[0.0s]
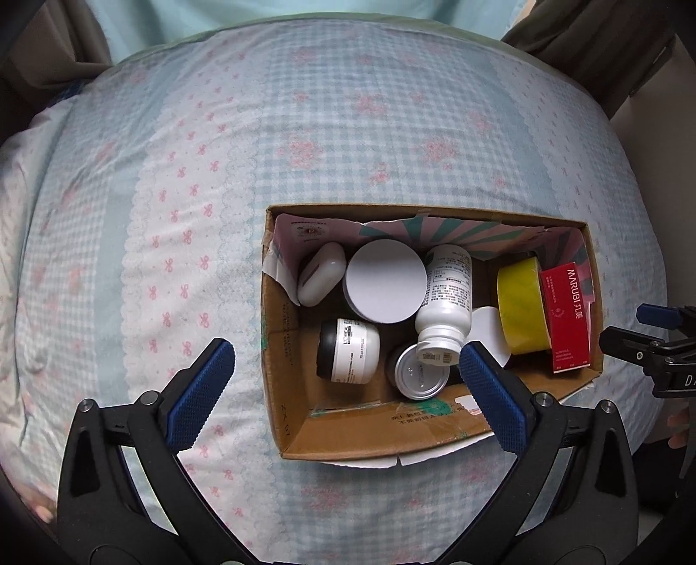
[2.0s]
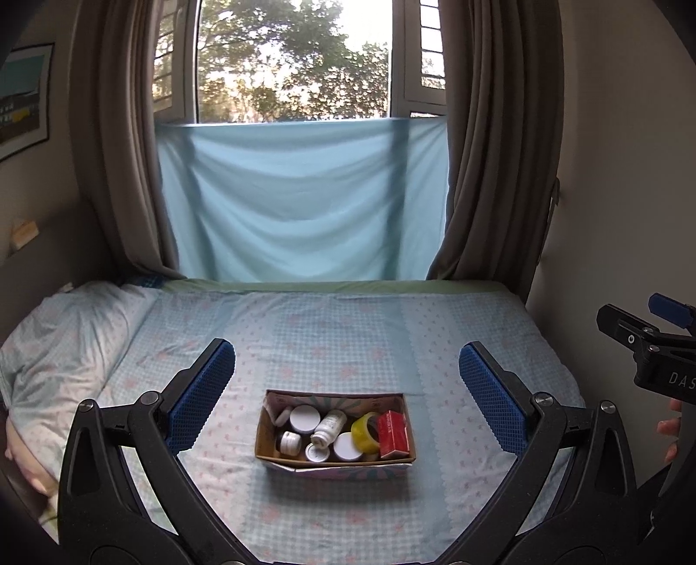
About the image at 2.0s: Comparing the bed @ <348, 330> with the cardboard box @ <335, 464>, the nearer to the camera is the cardboard box.
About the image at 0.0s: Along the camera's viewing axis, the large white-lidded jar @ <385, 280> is 21.4 centimeters out.
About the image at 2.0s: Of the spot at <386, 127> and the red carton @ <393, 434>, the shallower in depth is the red carton @ <393, 434>.
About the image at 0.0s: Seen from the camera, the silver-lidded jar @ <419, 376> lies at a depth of 21.6 centimeters.
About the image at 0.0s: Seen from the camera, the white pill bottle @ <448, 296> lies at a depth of 20.6 centimeters.
